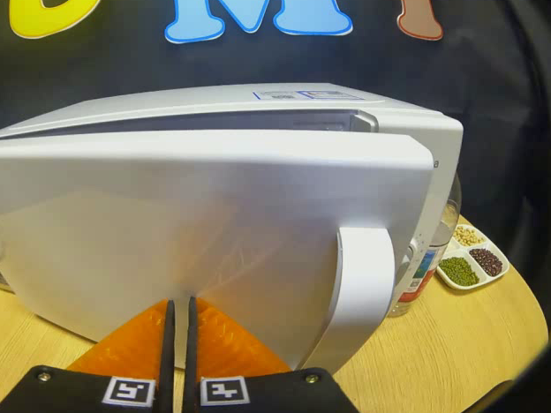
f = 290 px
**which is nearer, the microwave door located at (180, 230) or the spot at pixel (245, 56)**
It looks like the microwave door located at (180, 230) is nearer.

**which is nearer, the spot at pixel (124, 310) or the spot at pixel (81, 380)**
It looks like the spot at pixel (81, 380) is nearer.

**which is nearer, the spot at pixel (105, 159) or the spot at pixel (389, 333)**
It looks like the spot at pixel (105, 159) is nearer.

